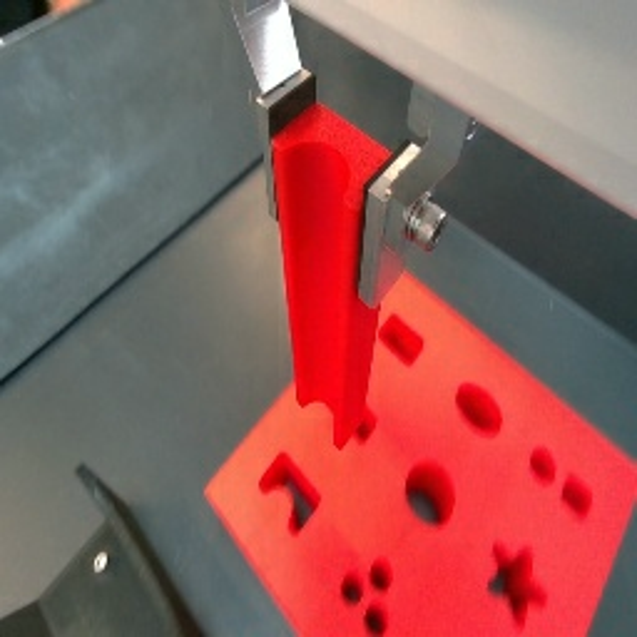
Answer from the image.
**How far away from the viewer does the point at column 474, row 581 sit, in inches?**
Close to 9.8 inches.

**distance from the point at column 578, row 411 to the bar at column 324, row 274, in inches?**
Just about 12.4 inches.

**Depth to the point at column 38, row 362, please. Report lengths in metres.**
About 0.396 metres from the camera.

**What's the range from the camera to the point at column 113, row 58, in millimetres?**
I'd estimate 437 millimetres.

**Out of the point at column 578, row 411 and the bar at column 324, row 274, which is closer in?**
The bar at column 324, row 274 is nearer.

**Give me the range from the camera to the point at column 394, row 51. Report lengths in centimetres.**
It's 8.1 centimetres away.

